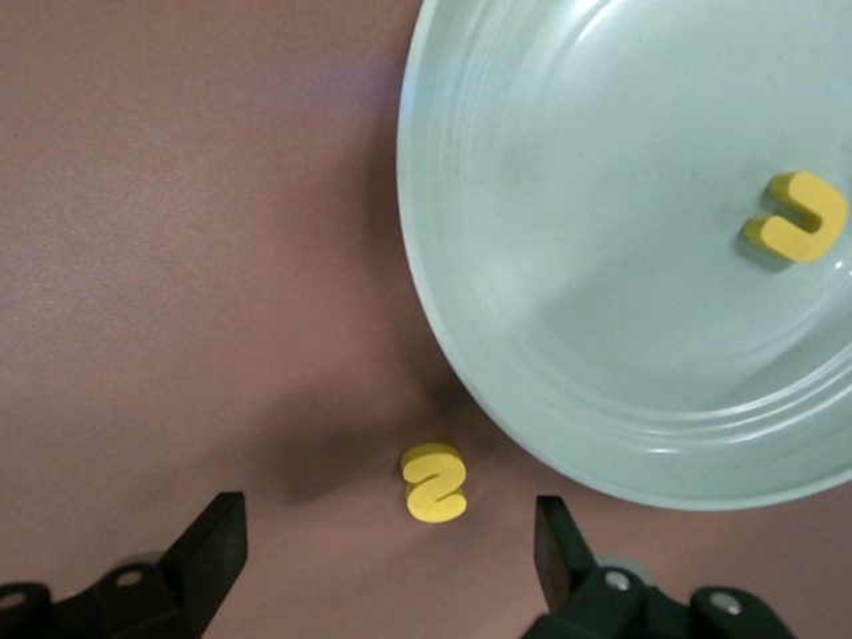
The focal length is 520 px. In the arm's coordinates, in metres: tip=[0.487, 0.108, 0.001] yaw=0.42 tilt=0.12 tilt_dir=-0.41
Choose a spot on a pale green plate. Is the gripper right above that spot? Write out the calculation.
Pale green plate: pixel (593, 147)
Where the gripper would land: (394, 495)
Gap right in the image ≈ 0.061 m
Gap up in the image ≈ 0.111 m
Image right, in the arm's axes = (cos(yaw), sin(yaw)) = (cos(0.42), sin(0.42)) = (0.913, 0.408)
Image up, in the arm's axes = (-sin(yaw), cos(yaw)) = (-0.408, 0.913)
Move = gap right · image right + gap up · image up = 0.061 · (0.913, 0.408) + 0.111 · (-0.408, 0.913) = (0.010, 0.126) m
New position = tip + move = (0.487, 0.108) + (0.010, 0.126) = (0.497, 0.234) m
Length of the move = √(0.010² + 0.126²) = 0.126 m
Lined up (within 0.02 m)? 0.126 ≥ 0.02, so no
